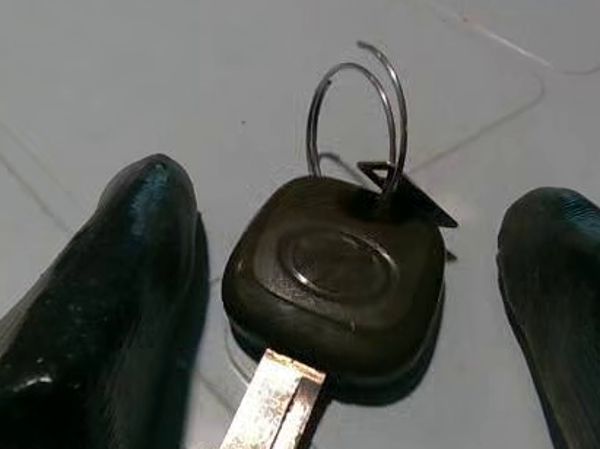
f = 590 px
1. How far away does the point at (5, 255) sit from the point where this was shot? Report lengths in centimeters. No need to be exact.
~12 centimeters
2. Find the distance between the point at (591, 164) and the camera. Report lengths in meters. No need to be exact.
~0.14 meters
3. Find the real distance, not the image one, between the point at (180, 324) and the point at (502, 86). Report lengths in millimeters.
~112 millimeters
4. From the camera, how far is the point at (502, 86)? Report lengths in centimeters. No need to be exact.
~16 centimeters
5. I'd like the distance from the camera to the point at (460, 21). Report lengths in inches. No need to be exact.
~7 inches
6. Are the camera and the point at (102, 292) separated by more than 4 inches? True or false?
false
